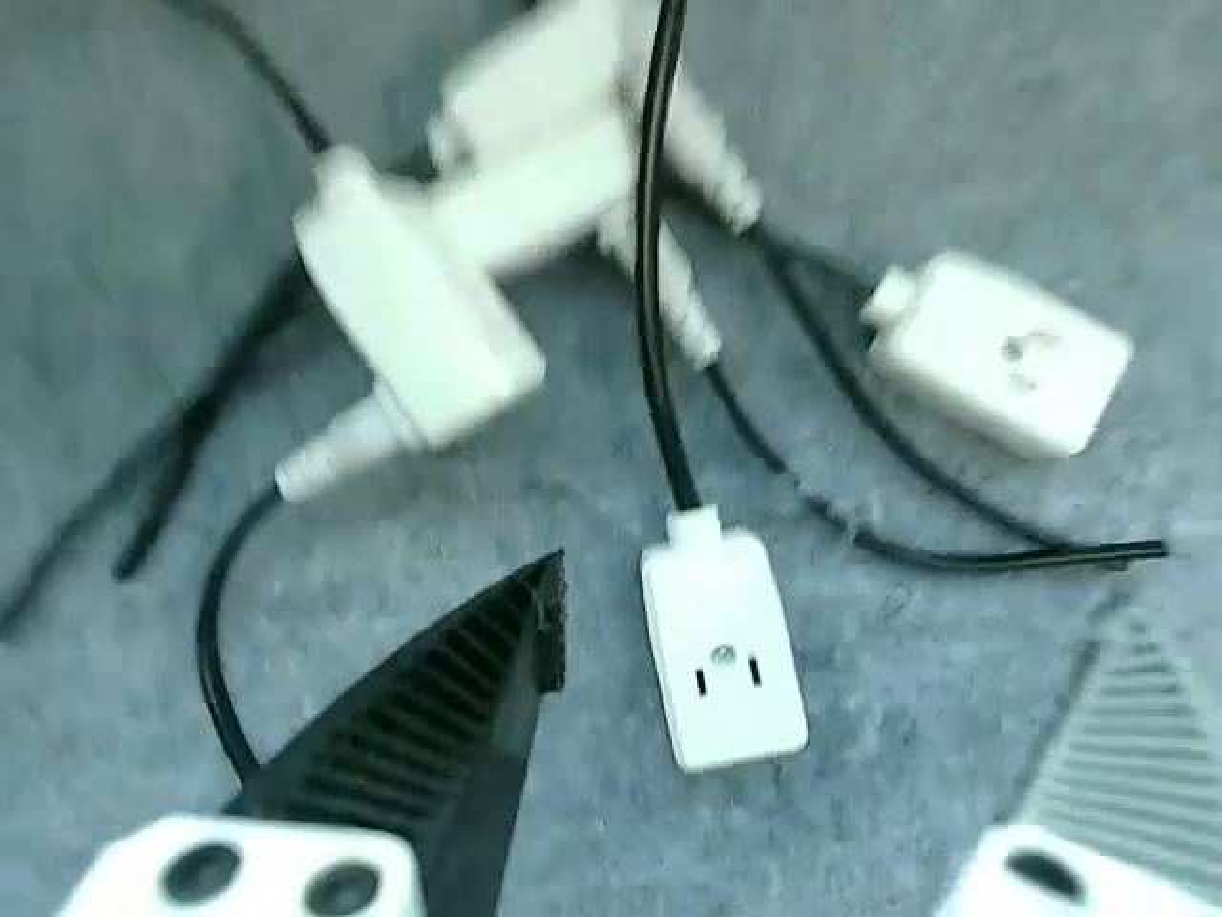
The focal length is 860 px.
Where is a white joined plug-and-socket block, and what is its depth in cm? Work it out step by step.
Pixel: (715, 612)
Opposite edges: (693, 511), (746, 763)
Apparent span = √((746 - 693)² + (763 - 511)²) = 258 px
Physical span ≈ 5.4 cm
Depth = focal length · physical span / apparent span = 860 · 5.4 / 258 = 18.0 cm
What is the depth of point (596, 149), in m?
0.168
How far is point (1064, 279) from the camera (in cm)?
19.7
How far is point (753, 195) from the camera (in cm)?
19.5
